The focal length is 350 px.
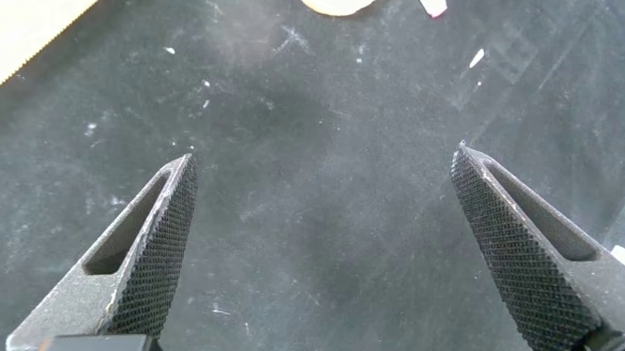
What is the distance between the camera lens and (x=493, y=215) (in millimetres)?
100

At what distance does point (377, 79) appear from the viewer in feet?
0.948

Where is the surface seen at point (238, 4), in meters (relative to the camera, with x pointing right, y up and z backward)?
(-0.060, 0.137, -0.274)

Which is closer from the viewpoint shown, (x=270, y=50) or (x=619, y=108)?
(x=270, y=50)

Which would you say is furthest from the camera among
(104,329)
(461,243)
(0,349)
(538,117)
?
(538,117)

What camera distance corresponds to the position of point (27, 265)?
0.217 meters

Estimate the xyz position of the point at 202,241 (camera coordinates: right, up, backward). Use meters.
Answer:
(-0.078, -0.047, -0.243)

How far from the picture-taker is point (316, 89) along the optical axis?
276 millimetres

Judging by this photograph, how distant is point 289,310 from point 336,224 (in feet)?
0.235

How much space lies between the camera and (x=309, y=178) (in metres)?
0.264

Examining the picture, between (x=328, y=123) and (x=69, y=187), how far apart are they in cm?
19.1

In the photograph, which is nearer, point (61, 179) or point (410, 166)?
point (61, 179)

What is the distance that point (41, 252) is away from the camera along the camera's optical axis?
0.219 m

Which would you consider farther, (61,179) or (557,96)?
(557,96)

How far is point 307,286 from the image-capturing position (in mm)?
254

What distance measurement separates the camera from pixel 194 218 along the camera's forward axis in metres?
0.243

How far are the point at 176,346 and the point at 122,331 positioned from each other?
189 mm

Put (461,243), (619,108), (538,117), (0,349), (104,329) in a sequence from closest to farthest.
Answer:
(104,329), (0,349), (461,243), (538,117), (619,108)

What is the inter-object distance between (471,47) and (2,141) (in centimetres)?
37.6

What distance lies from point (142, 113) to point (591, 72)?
40.5cm

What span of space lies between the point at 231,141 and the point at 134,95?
7.8cm

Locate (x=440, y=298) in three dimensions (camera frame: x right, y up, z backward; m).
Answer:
(0.098, -0.094, -0.271)

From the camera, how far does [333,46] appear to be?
0.936ft
